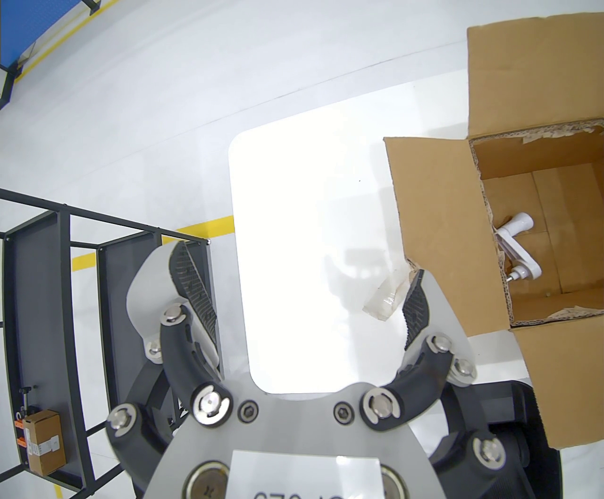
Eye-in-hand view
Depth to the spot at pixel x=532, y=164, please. approx. 347 mm
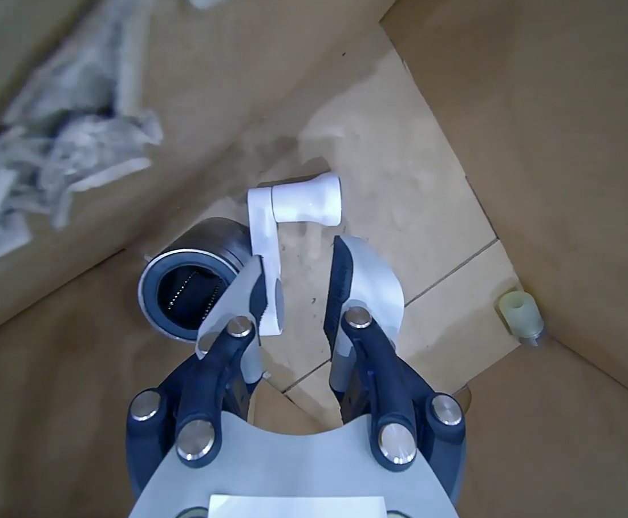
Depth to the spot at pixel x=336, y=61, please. approx. 164 mm
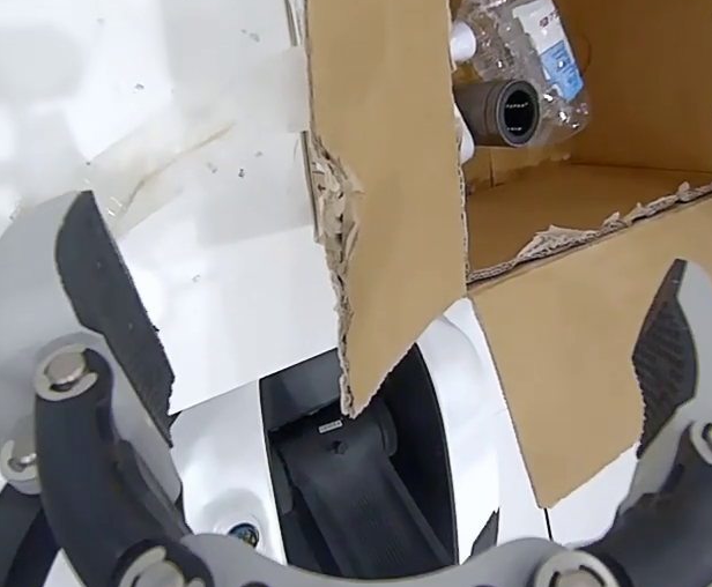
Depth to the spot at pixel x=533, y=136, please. approx. 429 mm
